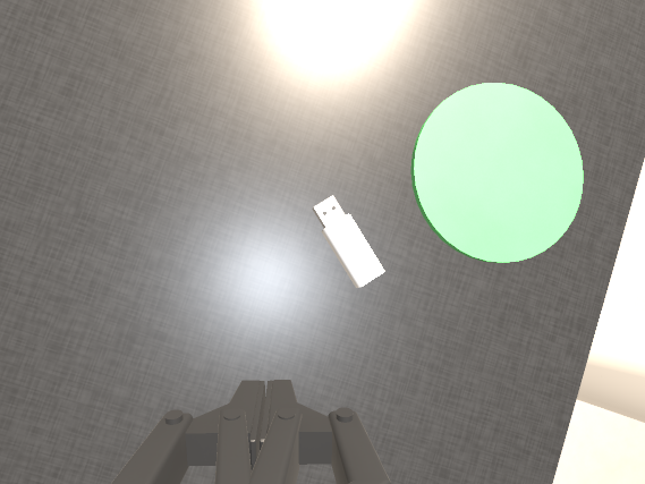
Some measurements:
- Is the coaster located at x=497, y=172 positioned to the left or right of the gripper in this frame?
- right
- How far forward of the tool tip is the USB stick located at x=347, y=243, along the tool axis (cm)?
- around 7.7 cm
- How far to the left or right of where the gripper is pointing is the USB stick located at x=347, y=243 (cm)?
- right: 3.5 cm
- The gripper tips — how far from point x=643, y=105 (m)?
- around 0.269 m
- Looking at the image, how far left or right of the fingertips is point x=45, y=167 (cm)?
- left: 10.9 cm
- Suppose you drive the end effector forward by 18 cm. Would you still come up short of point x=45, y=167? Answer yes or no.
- no
